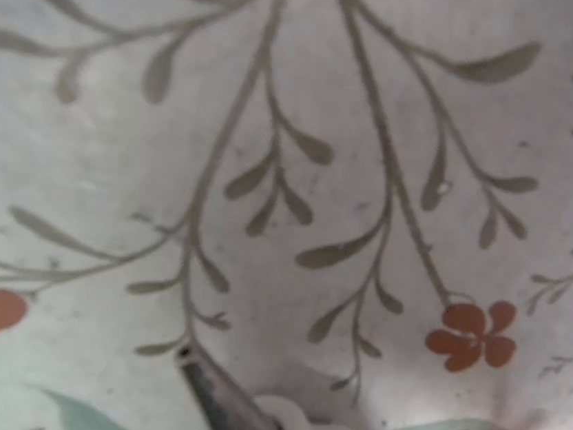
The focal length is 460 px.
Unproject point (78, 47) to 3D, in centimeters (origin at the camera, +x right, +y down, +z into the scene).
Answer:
(-2.2, -1.7, 5.9)

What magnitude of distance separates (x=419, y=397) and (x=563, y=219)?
41mm

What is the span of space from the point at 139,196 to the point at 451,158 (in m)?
0.04

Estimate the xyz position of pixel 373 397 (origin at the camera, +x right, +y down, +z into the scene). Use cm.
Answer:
(1.6, 3.2, 8.2)

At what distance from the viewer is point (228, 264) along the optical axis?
7.1 cm

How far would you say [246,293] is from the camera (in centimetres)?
7.4

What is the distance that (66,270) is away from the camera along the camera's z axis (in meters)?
0.07

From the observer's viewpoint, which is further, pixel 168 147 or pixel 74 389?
pixel 74 389

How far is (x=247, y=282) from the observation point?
7.2 cm

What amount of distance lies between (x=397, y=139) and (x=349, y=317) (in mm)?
29

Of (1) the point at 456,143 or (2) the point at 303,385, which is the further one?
(2) the point at 303,385

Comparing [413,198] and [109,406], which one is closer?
[413,198]

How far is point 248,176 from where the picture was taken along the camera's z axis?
2.52 inches

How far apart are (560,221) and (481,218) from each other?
13 millimetres

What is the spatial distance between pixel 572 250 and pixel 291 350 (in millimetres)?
48

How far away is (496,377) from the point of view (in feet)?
0.26

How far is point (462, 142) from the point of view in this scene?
5.9 centimetres

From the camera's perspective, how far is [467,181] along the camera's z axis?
62mm

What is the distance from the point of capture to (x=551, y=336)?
74 millimetres

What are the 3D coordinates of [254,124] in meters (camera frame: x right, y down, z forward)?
(-0.003, -0.010, 0.060)
